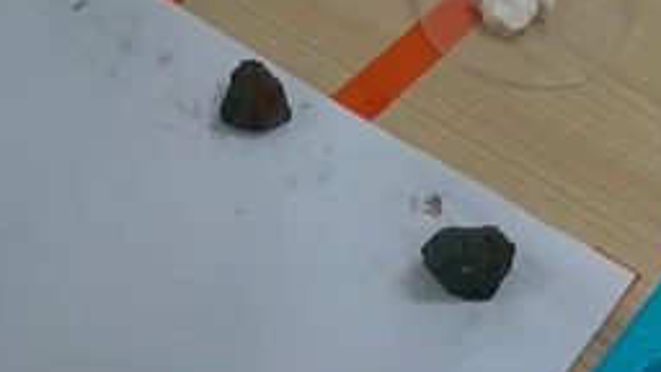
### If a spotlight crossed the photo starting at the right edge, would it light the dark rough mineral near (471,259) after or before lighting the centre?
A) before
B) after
A)

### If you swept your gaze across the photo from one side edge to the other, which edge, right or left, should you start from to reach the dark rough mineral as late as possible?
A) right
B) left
B)

